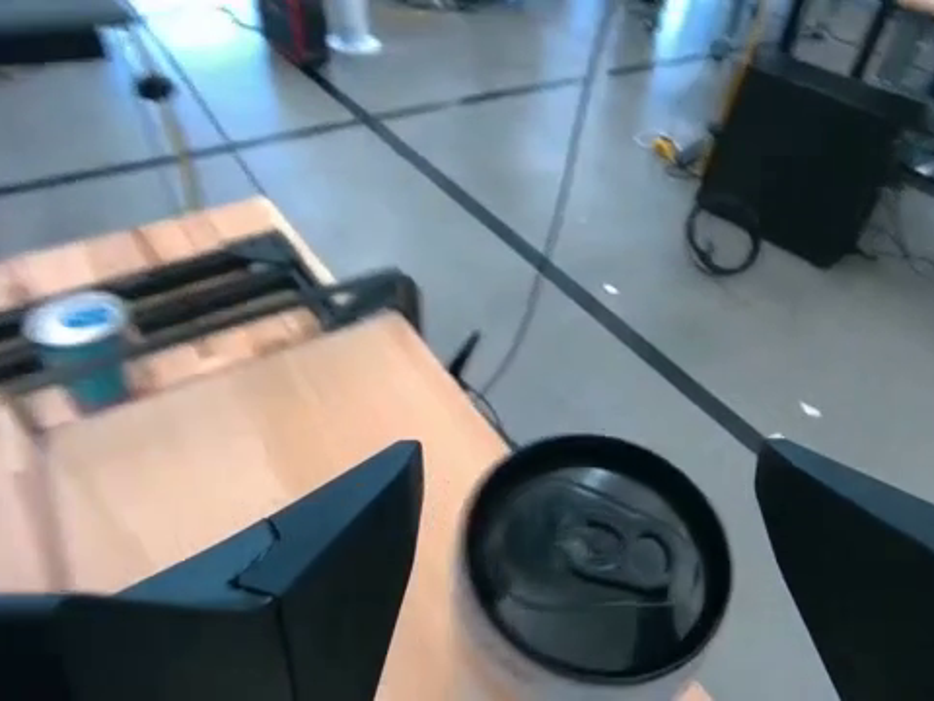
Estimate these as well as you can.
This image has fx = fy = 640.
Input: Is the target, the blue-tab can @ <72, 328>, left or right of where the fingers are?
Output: left
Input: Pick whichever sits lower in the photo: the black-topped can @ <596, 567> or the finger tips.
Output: the black-topped can @ <596, 567>
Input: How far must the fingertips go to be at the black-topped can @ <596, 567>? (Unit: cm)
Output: 2.7
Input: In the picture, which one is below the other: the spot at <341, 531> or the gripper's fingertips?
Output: the spot at <341, 531>
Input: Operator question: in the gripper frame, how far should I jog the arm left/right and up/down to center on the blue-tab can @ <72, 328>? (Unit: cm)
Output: 29.7 to the left, 6.5 down
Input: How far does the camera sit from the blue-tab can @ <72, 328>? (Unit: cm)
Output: 38.8
